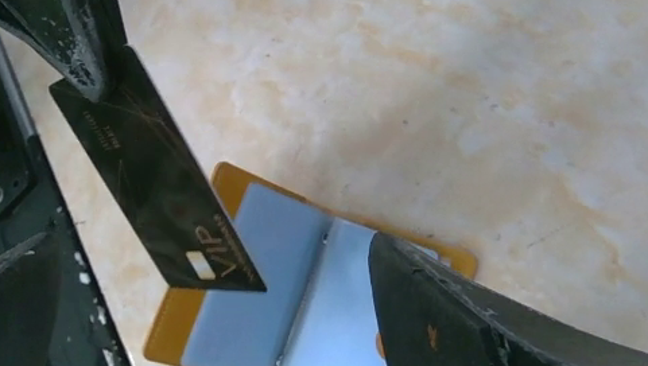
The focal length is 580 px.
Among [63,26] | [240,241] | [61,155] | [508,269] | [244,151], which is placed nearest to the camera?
[63,26]

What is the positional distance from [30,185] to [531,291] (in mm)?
363

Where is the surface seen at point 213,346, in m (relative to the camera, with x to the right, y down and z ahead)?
(-0.053, 0.079, 0.277)

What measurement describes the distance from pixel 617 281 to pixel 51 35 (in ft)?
0.815

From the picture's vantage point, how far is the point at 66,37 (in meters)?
0.151

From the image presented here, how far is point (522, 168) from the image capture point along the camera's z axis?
300 millimetres

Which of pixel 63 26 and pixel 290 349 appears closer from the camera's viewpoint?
pixel 63 26

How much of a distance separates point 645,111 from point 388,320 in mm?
207

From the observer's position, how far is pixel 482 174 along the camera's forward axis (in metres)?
0.307

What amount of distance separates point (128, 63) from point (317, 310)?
191 millimetres

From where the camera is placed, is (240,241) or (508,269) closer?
(240,241)

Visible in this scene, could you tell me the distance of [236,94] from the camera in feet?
1.253

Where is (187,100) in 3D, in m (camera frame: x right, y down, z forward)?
(-0.095, -0.058, 0.398)

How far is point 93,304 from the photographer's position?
0.386 m

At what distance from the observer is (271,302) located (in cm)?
30.0

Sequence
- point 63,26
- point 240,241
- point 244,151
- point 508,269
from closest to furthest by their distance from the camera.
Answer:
point 63,26, point 240,241, point 508,269, point 244,151

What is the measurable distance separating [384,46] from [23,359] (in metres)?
0.279

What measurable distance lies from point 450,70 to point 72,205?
0.934 feet

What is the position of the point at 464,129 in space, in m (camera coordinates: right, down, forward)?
(0.071, -0.028, 0.316)

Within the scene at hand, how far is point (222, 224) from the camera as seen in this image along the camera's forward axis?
17.4 centimetres

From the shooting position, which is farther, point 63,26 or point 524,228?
point 524,228

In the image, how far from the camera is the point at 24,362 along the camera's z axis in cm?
11.2

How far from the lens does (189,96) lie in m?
0.399
